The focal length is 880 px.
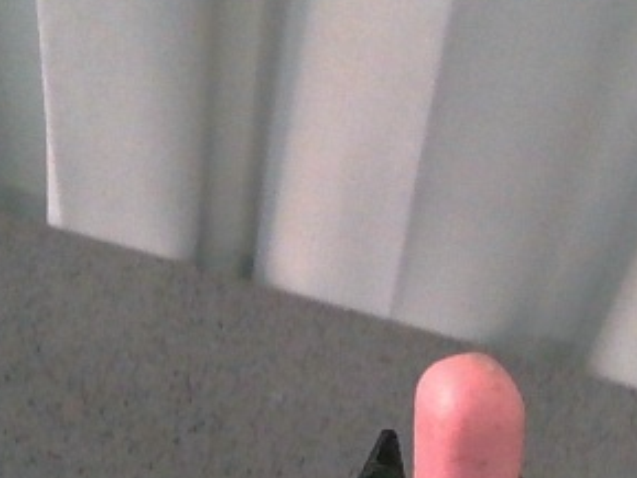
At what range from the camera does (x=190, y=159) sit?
0.468m

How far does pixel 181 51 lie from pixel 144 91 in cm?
2.8

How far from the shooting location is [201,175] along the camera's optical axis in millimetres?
480

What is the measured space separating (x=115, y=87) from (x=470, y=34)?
0.175m

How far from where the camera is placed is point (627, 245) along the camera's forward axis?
1.440ft

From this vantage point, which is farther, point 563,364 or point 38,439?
point 563,364

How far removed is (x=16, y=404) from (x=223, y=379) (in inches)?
3.76

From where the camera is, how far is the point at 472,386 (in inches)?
2.69

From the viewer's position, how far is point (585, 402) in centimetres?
44.4

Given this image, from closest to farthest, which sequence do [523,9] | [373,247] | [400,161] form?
1. [523,9]
2. [400,161]
3. [373,247]

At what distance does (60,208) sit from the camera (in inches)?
19.49

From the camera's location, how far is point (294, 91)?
1.393ft

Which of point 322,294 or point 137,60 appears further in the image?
point 322,294

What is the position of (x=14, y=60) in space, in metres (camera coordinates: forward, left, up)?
(0.502, 0.172, 0.101)

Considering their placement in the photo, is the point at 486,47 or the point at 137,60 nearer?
the point at 486,47

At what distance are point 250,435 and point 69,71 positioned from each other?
195 mm

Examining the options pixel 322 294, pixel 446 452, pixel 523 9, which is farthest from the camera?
pixel 322 294

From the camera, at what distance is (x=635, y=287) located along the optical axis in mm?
439

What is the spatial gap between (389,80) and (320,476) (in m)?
0.178

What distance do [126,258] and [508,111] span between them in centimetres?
22.4

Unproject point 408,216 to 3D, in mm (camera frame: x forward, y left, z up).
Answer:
(430, -44, 11)

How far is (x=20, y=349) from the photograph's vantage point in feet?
1.401

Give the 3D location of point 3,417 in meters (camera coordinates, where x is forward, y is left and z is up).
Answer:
(0.394, 0.141, -0.080)
